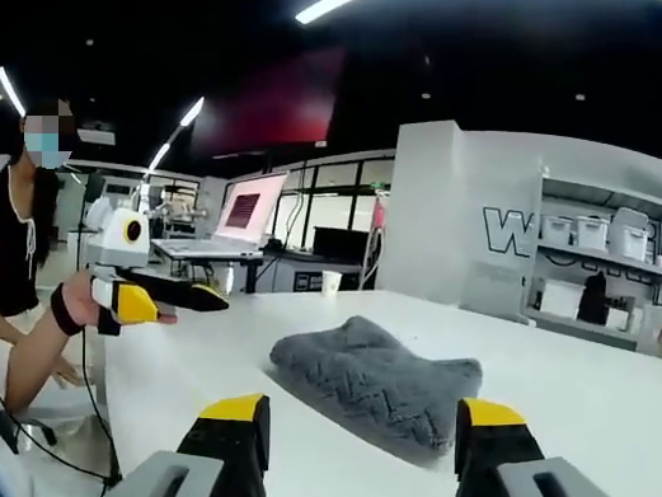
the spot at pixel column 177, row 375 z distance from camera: 269 millimetres.
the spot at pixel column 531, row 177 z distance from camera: 2135 millimetres.
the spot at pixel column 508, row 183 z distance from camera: 2314 millimetres.
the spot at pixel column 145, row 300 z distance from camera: 164 millimetres.
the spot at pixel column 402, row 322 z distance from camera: 714 millimetres.
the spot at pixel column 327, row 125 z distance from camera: 637 millimetres.
